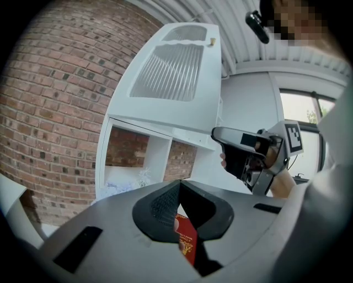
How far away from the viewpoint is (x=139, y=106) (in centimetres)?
17.8

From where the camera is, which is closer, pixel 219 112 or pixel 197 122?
pixel 197 122

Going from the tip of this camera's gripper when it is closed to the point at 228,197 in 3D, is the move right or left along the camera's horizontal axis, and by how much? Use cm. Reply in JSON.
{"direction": "right", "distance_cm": 3.7}

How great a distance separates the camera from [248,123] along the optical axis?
912 mm

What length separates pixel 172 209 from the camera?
0.273 feet

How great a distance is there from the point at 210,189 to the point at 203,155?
98.2 centimetres

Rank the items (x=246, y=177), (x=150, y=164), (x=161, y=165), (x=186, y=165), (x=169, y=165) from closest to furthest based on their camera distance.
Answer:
(x=246, y=177) < (x=161, y=165) < (x=150, y=164) < (x=169, y=165) < (x=186, y=165)

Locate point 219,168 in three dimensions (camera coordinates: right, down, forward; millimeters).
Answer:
(531, 363, 987)

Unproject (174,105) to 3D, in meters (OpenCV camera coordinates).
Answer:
(-0.008, -0.074, 0.168)

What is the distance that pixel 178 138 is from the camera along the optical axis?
1.467 feet

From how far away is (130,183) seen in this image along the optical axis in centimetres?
16.3

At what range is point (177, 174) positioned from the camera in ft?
3.123

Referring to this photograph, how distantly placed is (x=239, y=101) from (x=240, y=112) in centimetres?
20.6

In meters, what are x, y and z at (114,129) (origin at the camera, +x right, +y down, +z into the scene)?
(-0.405, -0.068, 0.457)

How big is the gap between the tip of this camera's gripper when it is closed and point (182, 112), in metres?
0.124

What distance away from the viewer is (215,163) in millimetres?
961

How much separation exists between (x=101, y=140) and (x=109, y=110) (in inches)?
3.79

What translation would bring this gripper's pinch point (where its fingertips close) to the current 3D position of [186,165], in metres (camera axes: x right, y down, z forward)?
(0.103, 0.285, 0.950)

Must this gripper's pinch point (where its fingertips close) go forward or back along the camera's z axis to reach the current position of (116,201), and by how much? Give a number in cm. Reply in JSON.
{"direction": "back", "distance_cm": 6.1}

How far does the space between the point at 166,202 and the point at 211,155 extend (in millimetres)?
968

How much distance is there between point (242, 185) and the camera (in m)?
0.790

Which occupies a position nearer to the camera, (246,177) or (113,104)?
(246,177)

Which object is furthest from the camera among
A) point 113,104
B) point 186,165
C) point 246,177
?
point 186,165

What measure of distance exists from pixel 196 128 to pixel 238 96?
1.432 m

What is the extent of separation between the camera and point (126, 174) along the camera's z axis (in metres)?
0.403

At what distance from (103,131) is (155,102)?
0.192 metres

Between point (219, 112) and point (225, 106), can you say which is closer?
point (219, 112)
